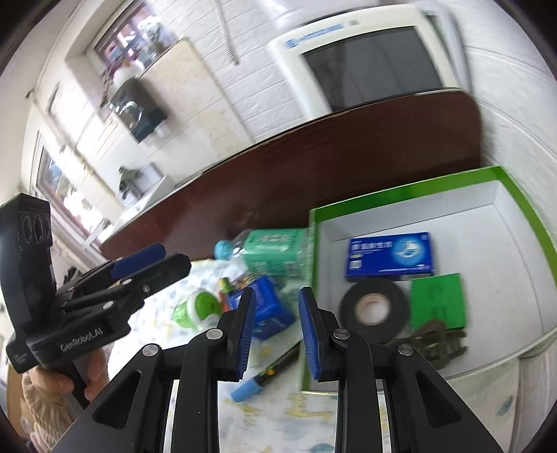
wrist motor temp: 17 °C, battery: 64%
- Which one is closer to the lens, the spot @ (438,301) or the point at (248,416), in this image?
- the spot @ (438,301)
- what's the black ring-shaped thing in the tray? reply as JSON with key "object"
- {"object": "roll of tape"}
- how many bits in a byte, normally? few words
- Eight bits.
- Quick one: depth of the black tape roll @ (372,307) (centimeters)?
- 18.8 cm
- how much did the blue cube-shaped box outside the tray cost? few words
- Can't tell from the photo.
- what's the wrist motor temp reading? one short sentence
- The wrist motor temperature is 17 °C.
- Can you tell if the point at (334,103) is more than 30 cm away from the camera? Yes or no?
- no
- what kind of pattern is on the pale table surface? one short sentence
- It has blotchy green and blue markings on a whitish background.
